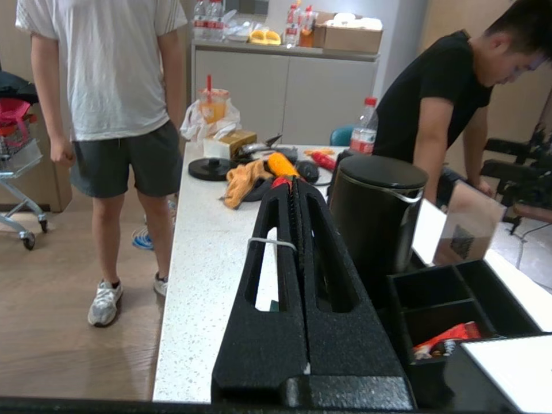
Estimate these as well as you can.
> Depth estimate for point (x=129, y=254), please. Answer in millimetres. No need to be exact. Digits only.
2054
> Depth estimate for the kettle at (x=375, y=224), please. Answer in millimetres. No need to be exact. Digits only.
473
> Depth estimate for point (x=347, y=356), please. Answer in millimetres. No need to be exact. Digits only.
69
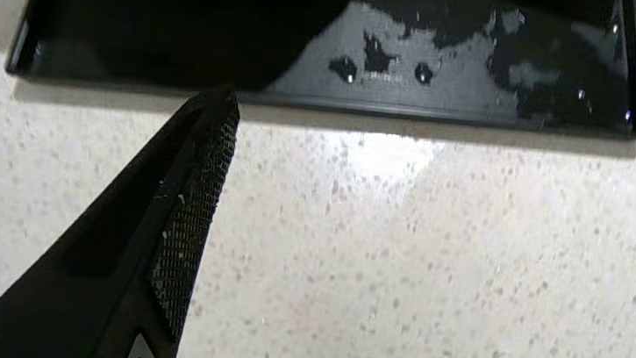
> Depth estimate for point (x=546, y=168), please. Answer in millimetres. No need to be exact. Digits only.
316
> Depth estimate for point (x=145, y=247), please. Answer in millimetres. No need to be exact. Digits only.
80
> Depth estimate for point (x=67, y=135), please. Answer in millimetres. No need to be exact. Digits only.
326
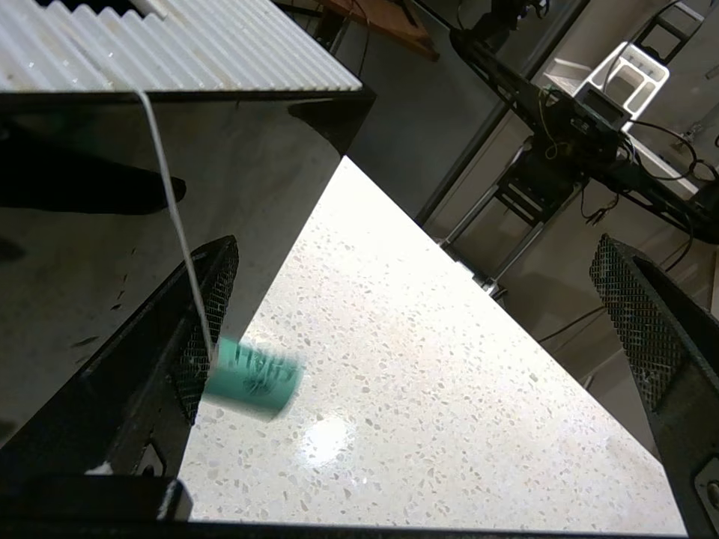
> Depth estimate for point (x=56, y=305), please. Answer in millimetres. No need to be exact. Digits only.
110
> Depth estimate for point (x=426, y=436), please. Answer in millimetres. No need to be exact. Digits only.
255
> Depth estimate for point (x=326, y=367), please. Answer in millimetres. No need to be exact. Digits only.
258
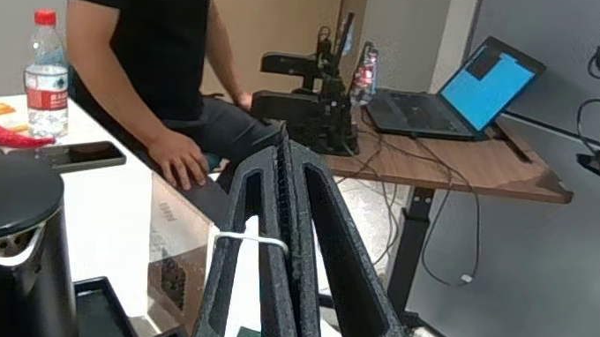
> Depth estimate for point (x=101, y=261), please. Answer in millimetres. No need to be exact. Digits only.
612
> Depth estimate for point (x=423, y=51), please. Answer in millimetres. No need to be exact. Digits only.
3392
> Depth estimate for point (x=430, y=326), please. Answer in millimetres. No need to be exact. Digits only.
1794
